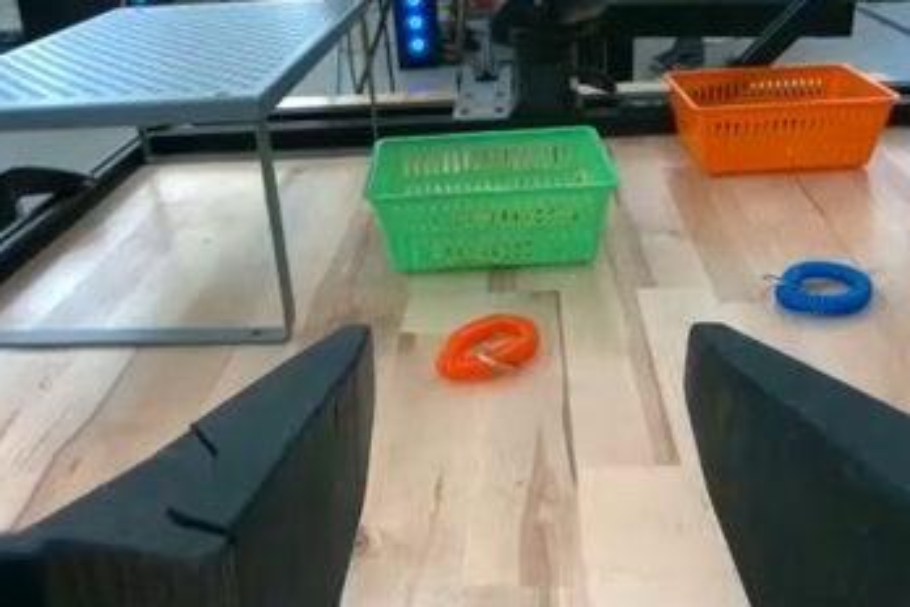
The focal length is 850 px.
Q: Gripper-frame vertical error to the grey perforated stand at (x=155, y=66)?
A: down by 1.3 in
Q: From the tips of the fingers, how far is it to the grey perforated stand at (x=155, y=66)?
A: 16.7 in
